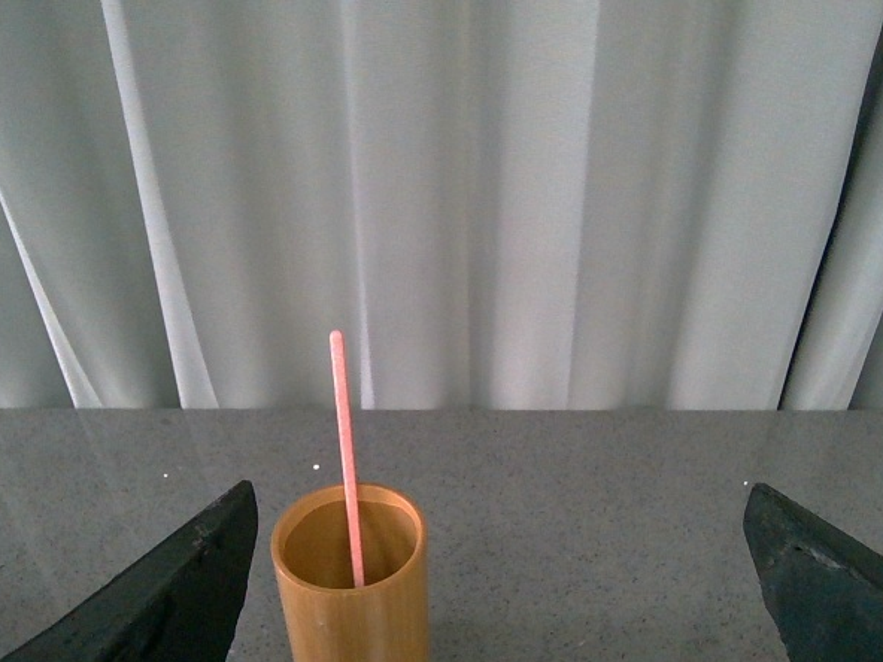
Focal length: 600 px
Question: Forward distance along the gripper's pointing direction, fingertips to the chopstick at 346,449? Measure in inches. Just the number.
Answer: 7.2

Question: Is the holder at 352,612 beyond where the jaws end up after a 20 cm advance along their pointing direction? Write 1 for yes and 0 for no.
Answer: 0

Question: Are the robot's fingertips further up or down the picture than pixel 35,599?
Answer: up

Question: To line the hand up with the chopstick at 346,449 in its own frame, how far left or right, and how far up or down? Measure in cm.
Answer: 6.0 to the left and 13.3 down

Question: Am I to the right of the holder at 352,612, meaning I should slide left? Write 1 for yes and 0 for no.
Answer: 1

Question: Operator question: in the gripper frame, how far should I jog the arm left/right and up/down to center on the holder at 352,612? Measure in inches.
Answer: 2.0 to the left and 6.8 down

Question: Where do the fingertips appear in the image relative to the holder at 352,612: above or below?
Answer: above

